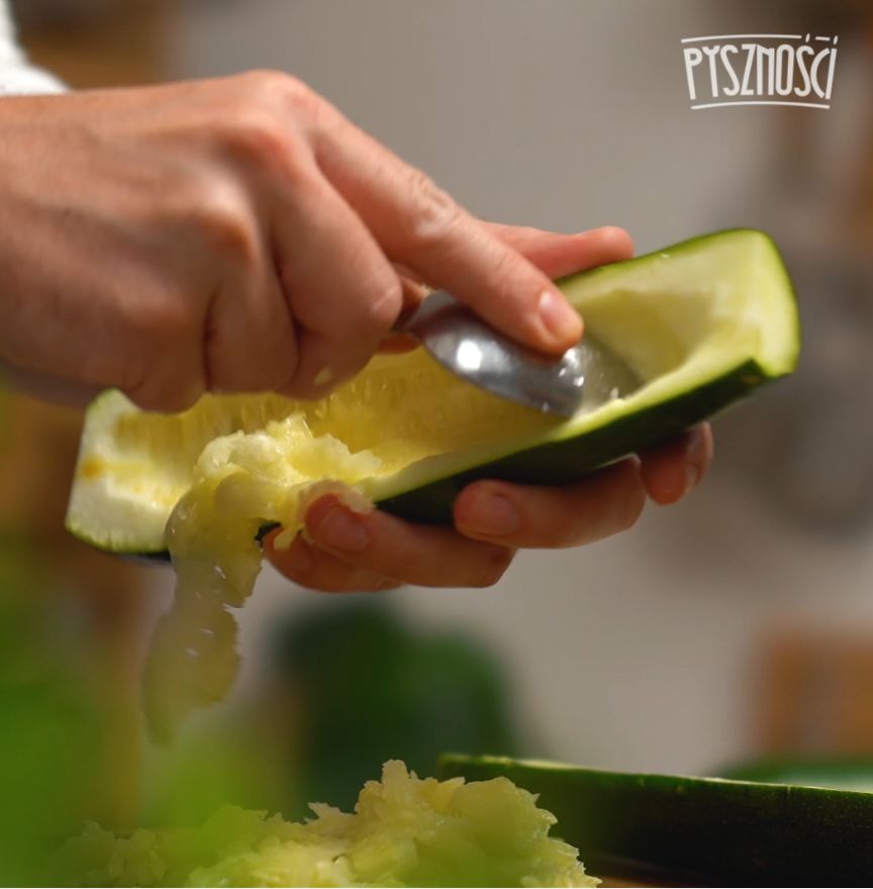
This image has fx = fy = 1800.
What would the zucchini at pixel [461, 426] measure tip to tip?
0.19 metres.
Report the depth value at the zucchini at pixel [461, 426].
0.47 metres.
How far is the shiny silver spoon at pixel [519, 363] from the zucchini at pixel [461, 426]?
0.05 metres.
How far does the camera sit from the shiny silver spoon at pixel [519, 363]?
0.41 metres.
